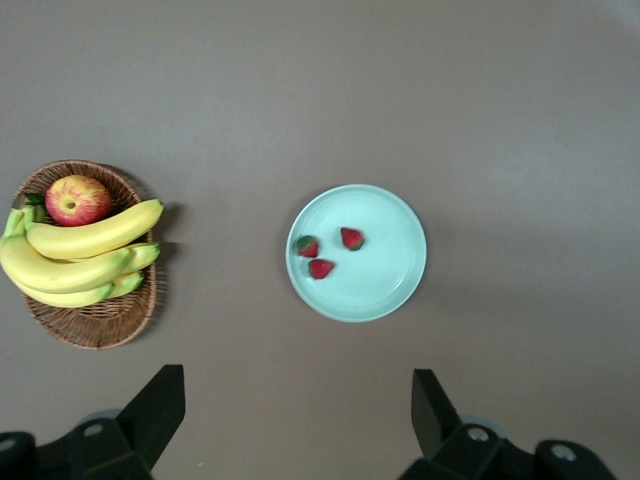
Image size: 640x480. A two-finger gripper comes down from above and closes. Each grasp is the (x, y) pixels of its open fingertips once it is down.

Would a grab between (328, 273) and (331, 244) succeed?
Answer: No

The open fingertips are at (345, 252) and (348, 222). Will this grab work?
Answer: Yes

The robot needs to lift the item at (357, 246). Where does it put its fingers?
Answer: [[346, 254], [354, 221]]

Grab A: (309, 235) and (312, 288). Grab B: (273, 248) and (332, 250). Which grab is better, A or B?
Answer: B

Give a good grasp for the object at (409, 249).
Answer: [[284, 274], [338, 257]]

